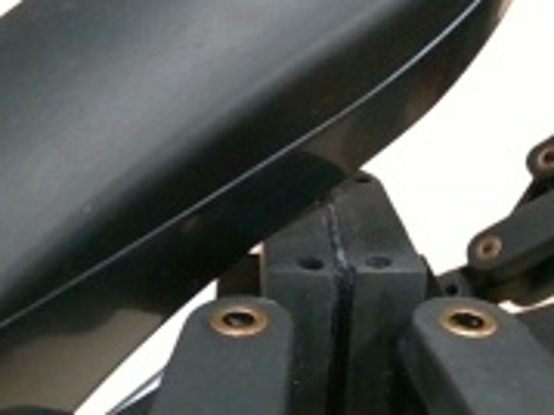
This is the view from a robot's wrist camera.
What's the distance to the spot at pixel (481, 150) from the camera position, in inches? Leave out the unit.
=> 10.1
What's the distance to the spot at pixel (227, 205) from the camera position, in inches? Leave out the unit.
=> 3.2
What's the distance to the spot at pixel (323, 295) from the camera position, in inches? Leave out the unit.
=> 3.3
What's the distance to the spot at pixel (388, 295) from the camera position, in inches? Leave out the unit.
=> 3.3
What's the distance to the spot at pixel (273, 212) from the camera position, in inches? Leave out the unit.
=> 3.3
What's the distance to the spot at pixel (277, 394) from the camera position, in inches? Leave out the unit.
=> 2.5
